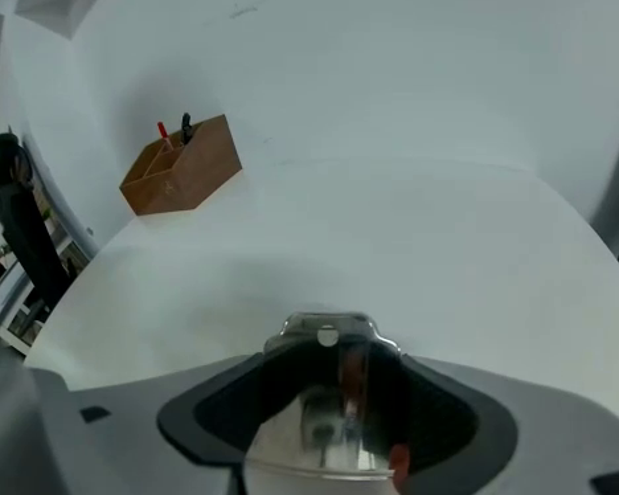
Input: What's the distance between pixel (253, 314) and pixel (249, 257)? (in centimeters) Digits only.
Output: 7.1
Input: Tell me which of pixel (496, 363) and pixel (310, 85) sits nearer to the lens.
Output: pixel (496, 363)
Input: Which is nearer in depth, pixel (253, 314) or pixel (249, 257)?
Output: pixel (253, 314)
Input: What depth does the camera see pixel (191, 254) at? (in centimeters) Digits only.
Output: 24.5
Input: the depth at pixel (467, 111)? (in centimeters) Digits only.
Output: 23.1
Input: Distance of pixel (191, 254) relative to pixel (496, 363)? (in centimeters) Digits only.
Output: 34.2
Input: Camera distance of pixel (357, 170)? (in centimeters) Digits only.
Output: 31.5
